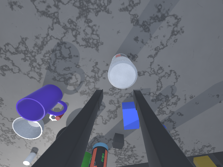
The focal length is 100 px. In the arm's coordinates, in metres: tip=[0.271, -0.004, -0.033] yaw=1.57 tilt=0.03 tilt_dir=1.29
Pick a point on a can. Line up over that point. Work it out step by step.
Can: at (122, 72)
Where the gripper would land: (117, 76)
Gap right in the image ≈ 0.008 m
Gap up in the image ≈ 0.009 m
Image right, in the arm's axes = (cos(yaw), sin(yaw)) = (cos(1.57), sin(1.57)) = (0.001, 1.000)
Image up, in the arm's axes = (-sin(yaw), cos(yaw)) = (-1.000, 0.001)
Move = gap right * image right + gap up * image up = 0.008 * (0.001, 1.000) + 0.009 * (-1.000, 0.001) = (-0.009, 0.008) m
New position = tip + move = (0.271, -0.004) + (-0.009, 0.008) = (0.262, 0.004) m
Distance to move = sqrt((-0.009)^2 + 0.008^2) = 0.012 m
Already lined up (within 0.02 m)? 0.012 < 0.02, so yes
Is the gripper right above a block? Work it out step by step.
Block: at (130, 115)
Where the gripper would land: (117, 76)
Gap right in the image ≈ 0.041 m
Gap up in the image ≈ -0.162 m
Image right, in the arm's axes = (cos(yaw), sin(yaw)) = (cos(1.57), sin(1.57)) = (0.001, 1.000)
Image up, in the arm's axes = (-sin(yaw), cos(yaw)) = (-1.000, 0.001)
Move = gap right * image right + gap up * image up = 0.041 * (0.001, 1.000) + (-0.162) * (-1.000, 0.001) = (0.162, 0.041) m
New position = tip + move = (0.271, -0.004) + (0.162, 0.041) = (0.433, 0.037) m
Distance to move = sqrt(0.162^2 + 0.041^2) = 0.167 m
Lined up (within 0.02 m)? 0.167 >= 0.02, so no
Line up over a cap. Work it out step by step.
Cap: at (59, 117)
Where the gripper would land: (117, 76)
Gap right in the image ≈ -0.189 m
Gap up in the image ≈ -0.175 m
Image right, in the arm's axes = (cos(yaw), sin(yaw)) = (cos(1.57), sin(1.57)) = (0.001, 1.000)
Image up, in the arm's axes = (-sin(yaw), cos(yaw)) = (-1.000, 0.001)
Move = gap right * image right + gap up * image up = -0.189 * (0.001, 1.000) + (-0.175) * (-1.000, 0.001) = (0.175, -0.189) m
New position = tip + move = (0.271, -0.004) + (0.175, -0.189) = (0.446, -0.193) m
Distance to move = sqrt(0.175^2 + (-0.189)^2) = 0.258 m
Already lined up (within 0.02 m)? 0.258 >= 0.02, so no
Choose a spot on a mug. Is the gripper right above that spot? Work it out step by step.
Mug: at (45, 100)
Where the gripper would land: (117, 76)
Gap right in the image ≈ -0.186 m
Gap up in the image ≈ -0.087 m
Image right, in the arm's axes = (cos(yaw), sin(yaw)) = (cos(1.57), sin(1.57)) = (0.001, 1.000)
Image up, in the arm's axes = (-sin(yaw), cos(yaw)) = (-1.000, 0.001)
Move = gap right * image right + gap up * image up = -0.186 * (0.001, 1.000) + (-0.087) * (-1.000, 0.001) = (0.087, -0.186) m
New position = tip + move = (0.271, -0.004) + (0.087, -0.186) = (0.358, -0.190) m
Distance to move = sqrt(0.087^2 + (-0.186)^2) = 0.205 m
Lined up (within 0.02 m)? 0.205 >= 0.02, so no
